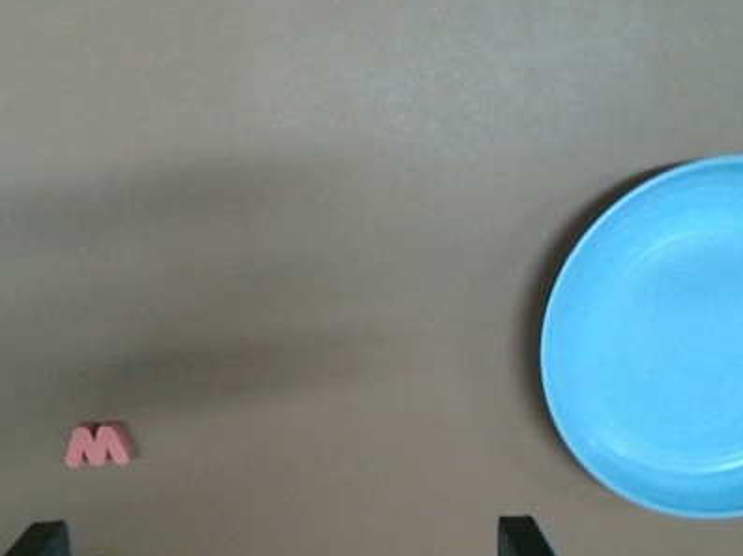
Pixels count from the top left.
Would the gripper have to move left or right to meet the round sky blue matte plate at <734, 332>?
right

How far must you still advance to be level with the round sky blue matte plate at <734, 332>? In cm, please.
23.7

